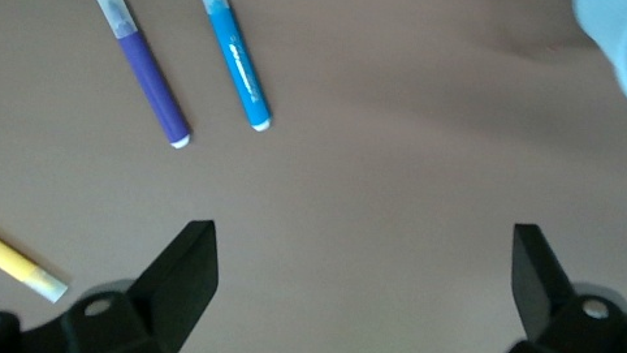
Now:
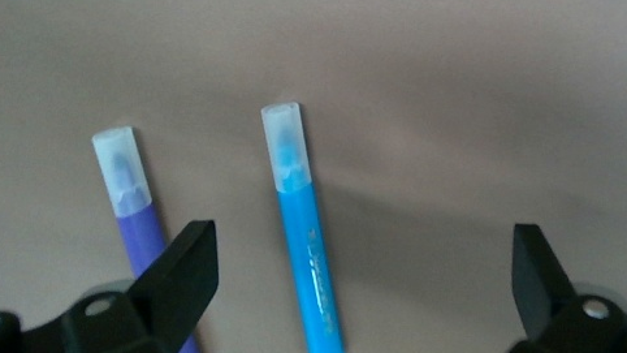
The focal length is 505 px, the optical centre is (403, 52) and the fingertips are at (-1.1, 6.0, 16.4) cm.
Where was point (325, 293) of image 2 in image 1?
[249, 76]
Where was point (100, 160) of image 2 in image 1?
[101, 5]
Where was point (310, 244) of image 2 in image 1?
[233, 44]
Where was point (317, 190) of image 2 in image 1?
[233, 11]
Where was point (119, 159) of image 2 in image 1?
[112, 4]
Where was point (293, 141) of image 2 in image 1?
out of view
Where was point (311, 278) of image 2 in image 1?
[238, 66]
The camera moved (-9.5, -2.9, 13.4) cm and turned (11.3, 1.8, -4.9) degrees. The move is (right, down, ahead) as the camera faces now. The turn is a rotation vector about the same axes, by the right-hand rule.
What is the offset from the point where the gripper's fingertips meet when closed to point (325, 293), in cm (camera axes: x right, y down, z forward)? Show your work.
Same point in image 1: (249, 76)
Lens distortion: small
With the camera's turn undone = (249, 76) rotated by (-11.3, -1.8, 4.9) degrees = (221, 164)
Shift in y = 164 - 293 = -129 px
Pixels from centre = 164 - 52 = 112 px
Depth = (focal length * move down - pixels from centre * move ahead) / shift = (505 * (-2.9) - 112 * 13.4) / (-129) = (-1464.5 - 1500.8) / (-129) = -2965.3 / (-129) = 23.0 cm
Right of the camera = (x - centre x) * depth / focal length = (325 - 403) * 23.0 / 505 = -3.6 cm
Down from the camera = (y - centre y) * depth / focal length = (293 - 52) * 23.0 / 505 = 11.0 cm
From the fingertips = (right, down, depth) - fingertips = (-3.6, 11.0, 23.0) - (-1.1, 6.0, 16.4) = (-2.5, 5.0, 6.6) cm
Is that point where the fingertips would close? no
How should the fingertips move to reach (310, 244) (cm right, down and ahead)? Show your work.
Same point in image 1: (233, 44)
Lens distortion: small
With the camera's turn undone = (233, 44) rotated by (-11.3, -1.8, 4.9) degrees = (210, 129)
Shift in y = 129 - 244 = -115 px
Pixels from centre = 129 - 52 = 77 px
Depth = (focal length * move down - pixels from centre * move ahead) / shift = (505 * (-2.9) - 77 * 13.4) / (-115) = (-1464.5 - 1031.8) / (-115) = -2496.3 / (-115) = 21.7 cm
Right of the camera = (x - centre x) * depth / focal length = (310 - 403) * 21.7 / 505 = -4.0 cm
Down from the camera = (y - centre y) * depth / focal length = (244 - 52) * 21.7 / 505 = 8.3 cm
From the fingertips = (right, down, depth) - fingertips = (-4.0, 8.3, 21.7) - (-1.1, 6.0, 16.4) = (-2.9, 2.3, 5.3) cm
Is that point where the fingertips would close? no
